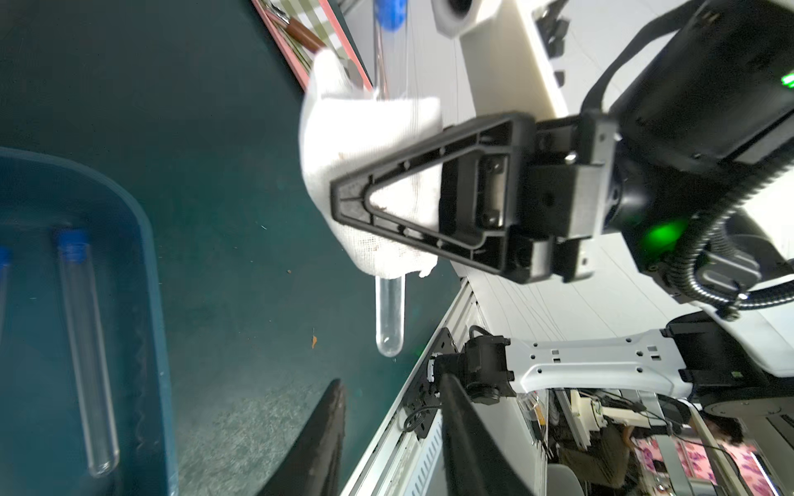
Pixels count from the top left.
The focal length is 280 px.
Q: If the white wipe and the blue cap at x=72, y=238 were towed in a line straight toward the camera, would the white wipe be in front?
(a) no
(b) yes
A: b
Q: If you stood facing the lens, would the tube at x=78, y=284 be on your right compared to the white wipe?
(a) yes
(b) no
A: a
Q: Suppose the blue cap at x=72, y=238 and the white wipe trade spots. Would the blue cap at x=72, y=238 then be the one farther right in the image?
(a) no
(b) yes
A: b
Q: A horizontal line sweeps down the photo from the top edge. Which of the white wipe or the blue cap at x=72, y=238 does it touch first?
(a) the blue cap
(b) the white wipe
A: b
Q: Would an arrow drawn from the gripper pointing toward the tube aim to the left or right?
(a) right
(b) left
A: b
